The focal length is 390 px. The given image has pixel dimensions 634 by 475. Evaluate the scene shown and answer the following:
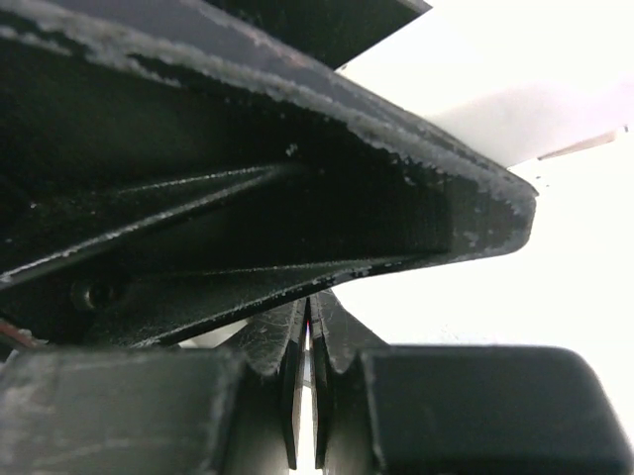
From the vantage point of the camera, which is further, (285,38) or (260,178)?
(285,38)

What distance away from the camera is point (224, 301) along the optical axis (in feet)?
0.224

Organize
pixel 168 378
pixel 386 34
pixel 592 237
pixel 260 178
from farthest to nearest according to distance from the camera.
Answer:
pixel 592 237 > pixel 386 34 > pixel 260 178 > pixel 168 378

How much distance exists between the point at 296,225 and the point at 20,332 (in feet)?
0.160

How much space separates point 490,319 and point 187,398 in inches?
8.34

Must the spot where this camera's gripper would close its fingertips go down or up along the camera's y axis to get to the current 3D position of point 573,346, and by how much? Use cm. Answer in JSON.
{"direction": "down", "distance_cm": 3.5}

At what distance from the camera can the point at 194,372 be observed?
0.032m

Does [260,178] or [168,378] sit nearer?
[168,378]

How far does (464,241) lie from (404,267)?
0.42 inches

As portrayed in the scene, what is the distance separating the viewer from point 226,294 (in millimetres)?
69

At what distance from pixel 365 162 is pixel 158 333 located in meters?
0.047

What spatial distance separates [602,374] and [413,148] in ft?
0.635

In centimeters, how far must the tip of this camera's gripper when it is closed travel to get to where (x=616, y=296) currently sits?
15.3

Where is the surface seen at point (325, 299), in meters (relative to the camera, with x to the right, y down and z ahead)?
(0.003, 0.019, 0.116)

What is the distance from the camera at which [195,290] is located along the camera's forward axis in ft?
0.230

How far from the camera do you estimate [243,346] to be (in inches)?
3.15

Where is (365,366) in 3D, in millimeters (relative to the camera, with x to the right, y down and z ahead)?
(5, 12, 36)

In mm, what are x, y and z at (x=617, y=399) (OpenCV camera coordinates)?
(136, 73, 173)

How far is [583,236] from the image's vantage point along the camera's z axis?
201 mm

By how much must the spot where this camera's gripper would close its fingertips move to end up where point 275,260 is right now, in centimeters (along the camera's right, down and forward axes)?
(-0.4, -1.4, -8.2)

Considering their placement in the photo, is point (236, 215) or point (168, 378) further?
point (236, 215)

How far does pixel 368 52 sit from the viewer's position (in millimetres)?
64

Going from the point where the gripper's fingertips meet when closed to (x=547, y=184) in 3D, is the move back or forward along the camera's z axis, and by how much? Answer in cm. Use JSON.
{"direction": "forward", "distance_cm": 6.9}

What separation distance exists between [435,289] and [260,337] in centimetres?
16.9

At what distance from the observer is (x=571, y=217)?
207 millimetres

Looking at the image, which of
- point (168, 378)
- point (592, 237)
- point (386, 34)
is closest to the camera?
point (168, 378)

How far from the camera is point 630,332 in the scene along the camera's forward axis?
178 mm
